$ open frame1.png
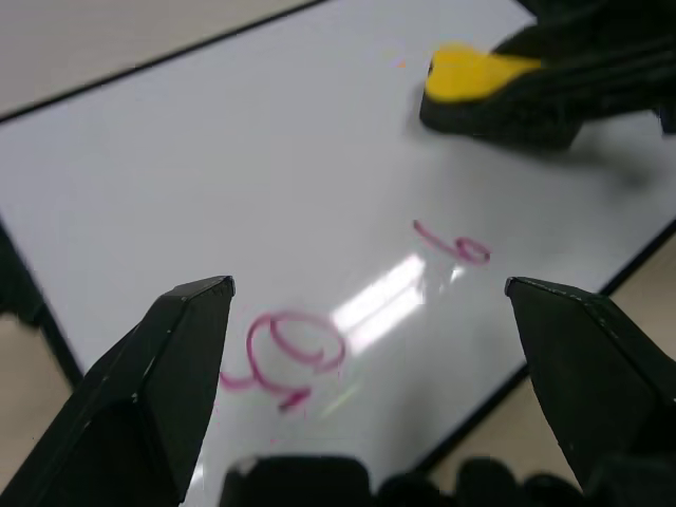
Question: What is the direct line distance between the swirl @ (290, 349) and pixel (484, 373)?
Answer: Roughly 65 millimetres

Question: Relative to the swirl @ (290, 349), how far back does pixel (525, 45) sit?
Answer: Roughly 37 millimetres

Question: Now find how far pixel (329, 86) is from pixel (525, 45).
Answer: Roughly 86 millimetres

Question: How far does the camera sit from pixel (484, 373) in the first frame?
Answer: Roughly 140 millimetres

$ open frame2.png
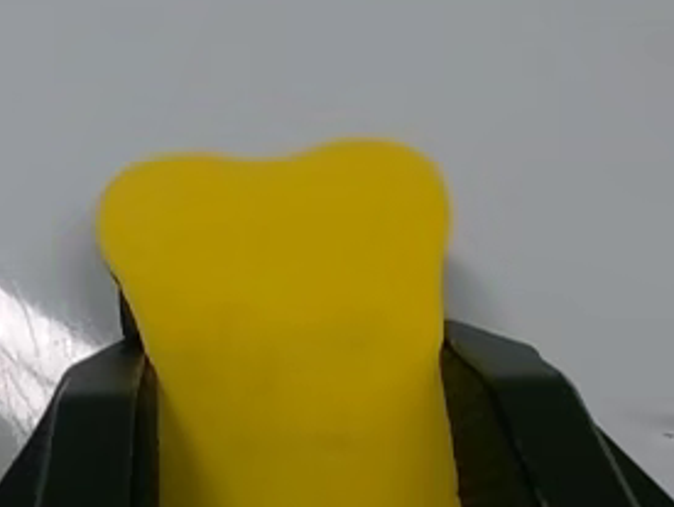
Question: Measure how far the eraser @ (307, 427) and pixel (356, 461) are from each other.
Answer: Roughly 5 millimetres

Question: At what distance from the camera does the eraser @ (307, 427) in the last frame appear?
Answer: Roughly 88 millimetres

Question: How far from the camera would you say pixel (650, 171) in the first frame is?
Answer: Roughly 187 millimetres

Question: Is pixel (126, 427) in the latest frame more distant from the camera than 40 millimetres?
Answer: Yep

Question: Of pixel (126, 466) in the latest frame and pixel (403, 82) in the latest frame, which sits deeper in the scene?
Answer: Pixel (403, 82) in the latest frame

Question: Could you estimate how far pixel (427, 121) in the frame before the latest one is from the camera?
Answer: Roughly 186 millimetres

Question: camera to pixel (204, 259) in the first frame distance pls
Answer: Roughly 147 millimetres

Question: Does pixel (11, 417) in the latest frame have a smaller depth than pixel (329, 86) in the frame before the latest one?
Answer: Yep

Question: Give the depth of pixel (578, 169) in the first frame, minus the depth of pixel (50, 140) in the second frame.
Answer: 54 millimetres

